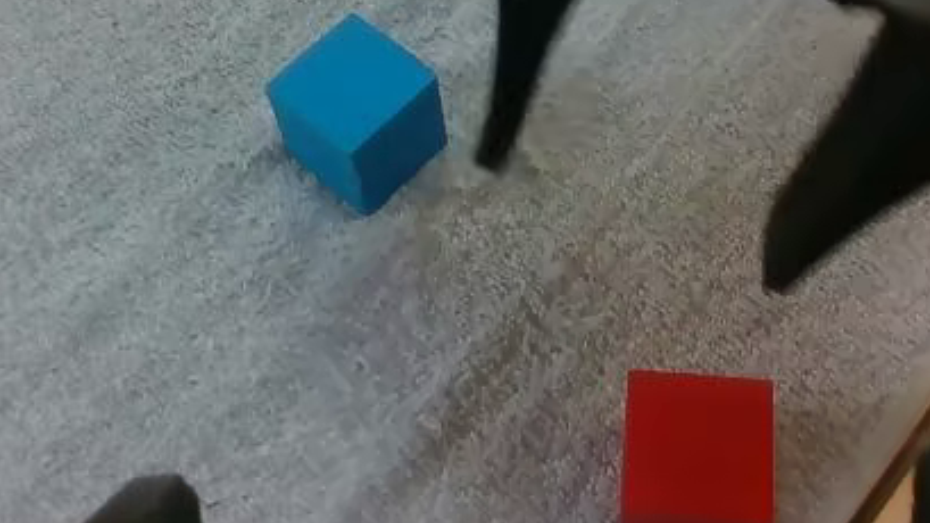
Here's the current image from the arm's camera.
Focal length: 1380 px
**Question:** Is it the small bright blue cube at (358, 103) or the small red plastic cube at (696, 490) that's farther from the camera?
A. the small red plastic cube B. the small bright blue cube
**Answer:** B

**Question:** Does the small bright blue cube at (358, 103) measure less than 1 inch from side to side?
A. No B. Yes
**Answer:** A

